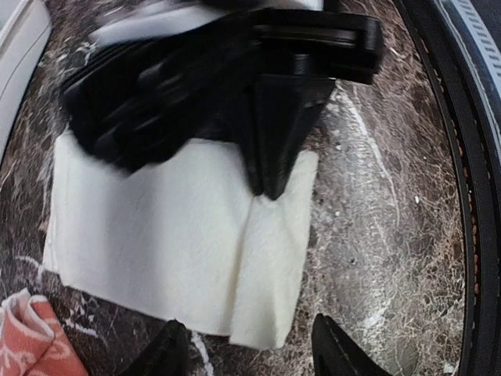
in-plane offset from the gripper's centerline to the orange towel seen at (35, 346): 16.9 centimetres left, 8.6 centimetres down
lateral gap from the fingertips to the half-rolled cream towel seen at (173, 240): 5.1 centimetres left
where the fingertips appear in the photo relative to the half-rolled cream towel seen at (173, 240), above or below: below
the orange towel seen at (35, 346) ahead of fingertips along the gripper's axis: 1.6 centimetres
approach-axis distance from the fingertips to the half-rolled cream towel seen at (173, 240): 8.4 centimetres
